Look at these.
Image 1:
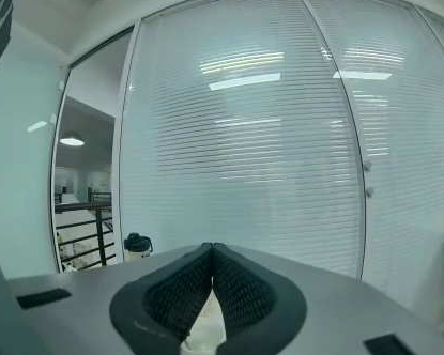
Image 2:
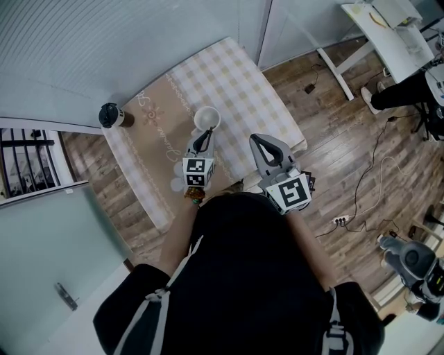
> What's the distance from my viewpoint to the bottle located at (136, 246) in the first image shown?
Roughly 21.3 inches.
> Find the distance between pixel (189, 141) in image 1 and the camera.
Estimated at 26.5 inches.
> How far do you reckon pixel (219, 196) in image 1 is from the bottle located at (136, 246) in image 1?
That's roughly 14.6 inches.
